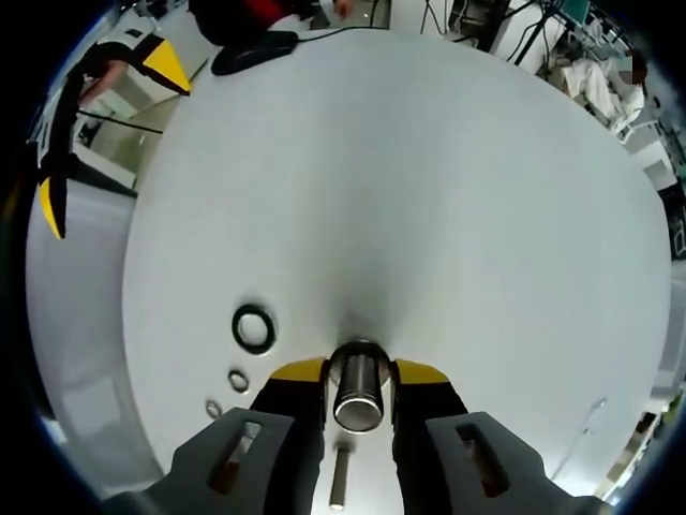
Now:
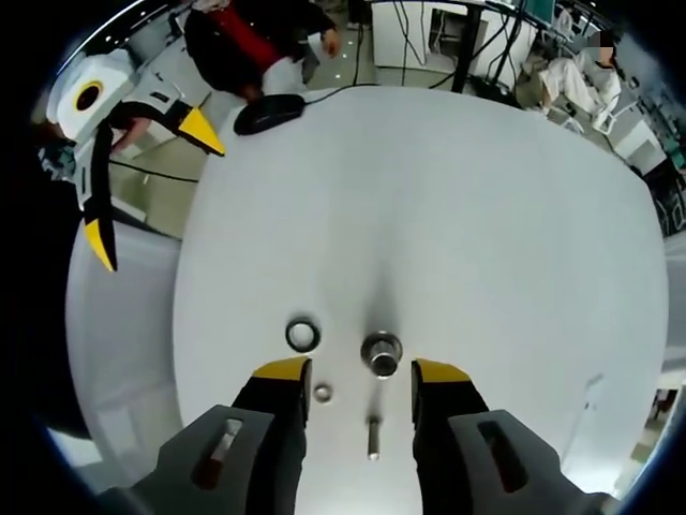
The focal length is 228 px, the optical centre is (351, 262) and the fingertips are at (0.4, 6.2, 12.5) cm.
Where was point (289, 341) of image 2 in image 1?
[236, 335]
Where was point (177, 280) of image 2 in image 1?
[127, 249]
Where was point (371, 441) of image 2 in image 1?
[336, 481]
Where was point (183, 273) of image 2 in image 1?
[134, 240]
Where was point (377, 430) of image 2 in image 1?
[346, 463]
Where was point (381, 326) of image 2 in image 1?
[359, 329]
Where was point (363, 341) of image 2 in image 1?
[336, 348]
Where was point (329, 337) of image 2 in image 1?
[289, 336]
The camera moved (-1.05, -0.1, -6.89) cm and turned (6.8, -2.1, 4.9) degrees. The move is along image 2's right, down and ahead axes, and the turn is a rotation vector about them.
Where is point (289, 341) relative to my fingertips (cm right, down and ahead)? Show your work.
In image 1: (236, 335)
Lens distortion: too large to triangulate
Depth ≈ 20.7 cm
Right of the camera ≈ -6.0 cm
Down from the camera ≈ 7.7 cm
Offset = (right, down, depth) − fingertips = (-6.0, 7.7, 20.7) − (0.4, 6.2, 12.5) = (-6.4, 1.5, 8.2) cm
Between the fingers? no
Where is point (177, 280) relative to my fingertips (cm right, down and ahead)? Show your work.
In image 1: (127, 249)
Lens distortion: too large to triangulate
Depth ≈ 23.9 cm
Right of the camera ≈ -23.4 cm
Down from the camera ≈ 2.5 cm
Offset = (right, down, depth) − fingertips = (-23.4, 2.5, 23.9) − (0.4, 6.2, 12.5) = (-23.8, -3.7, 11.4) cm
Between the fingers? no
